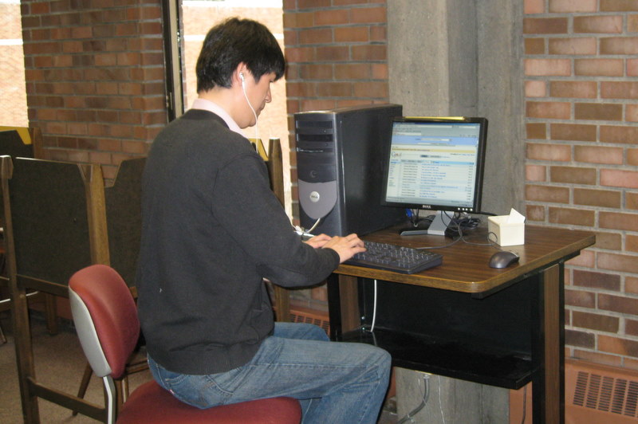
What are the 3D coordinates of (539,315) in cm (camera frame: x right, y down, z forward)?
(58, 27, 210)

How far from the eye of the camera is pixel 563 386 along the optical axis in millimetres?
2287

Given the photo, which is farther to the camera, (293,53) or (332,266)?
(293,53)

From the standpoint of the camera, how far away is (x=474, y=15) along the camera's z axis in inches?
104

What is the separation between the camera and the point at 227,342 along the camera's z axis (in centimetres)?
182

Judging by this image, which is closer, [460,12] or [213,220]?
[213,220]

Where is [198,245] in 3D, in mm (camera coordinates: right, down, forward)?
(-269, 76, 1786)

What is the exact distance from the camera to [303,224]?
246 cm

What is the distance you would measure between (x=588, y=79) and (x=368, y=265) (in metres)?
0.98

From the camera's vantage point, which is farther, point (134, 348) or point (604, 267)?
point (604, 267)

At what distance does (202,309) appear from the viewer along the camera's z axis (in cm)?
180

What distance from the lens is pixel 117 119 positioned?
384 cm

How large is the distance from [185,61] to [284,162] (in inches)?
29.6

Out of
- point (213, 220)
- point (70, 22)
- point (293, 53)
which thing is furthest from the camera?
point (70, 22)

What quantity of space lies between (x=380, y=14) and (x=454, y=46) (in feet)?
1.39

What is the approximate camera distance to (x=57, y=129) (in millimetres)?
4133

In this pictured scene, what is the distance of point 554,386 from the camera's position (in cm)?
222

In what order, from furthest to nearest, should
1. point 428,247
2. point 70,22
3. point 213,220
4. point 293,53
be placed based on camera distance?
point 70,22 > point 293,53 > point 428,247 > point 213,220

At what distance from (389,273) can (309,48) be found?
133cm

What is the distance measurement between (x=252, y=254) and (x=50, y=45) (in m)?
2.77

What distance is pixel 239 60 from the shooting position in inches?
76.7

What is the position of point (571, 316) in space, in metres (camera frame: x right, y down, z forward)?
(0.85, 0.35, 2.67)

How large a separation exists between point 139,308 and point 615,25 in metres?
1.63
